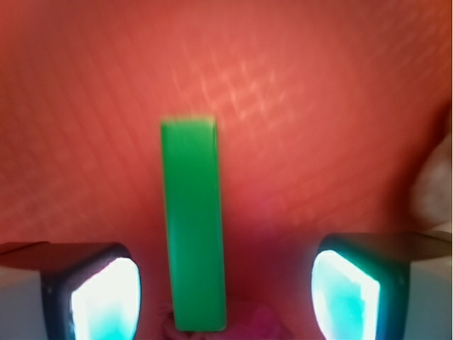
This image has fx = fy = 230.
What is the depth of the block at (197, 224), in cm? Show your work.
Real span ≈ 1.9 cm
Edges: (166, 226), (221, 223)
Span in pixels = √((221 − 166)² + (226 − 223)²) = 55 px
Depth = focal length × real span / span in pixels = 230 × 1.9 / 55 = 7.9 cm
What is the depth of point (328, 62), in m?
0.093
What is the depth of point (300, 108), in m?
0.094
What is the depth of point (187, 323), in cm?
8.0
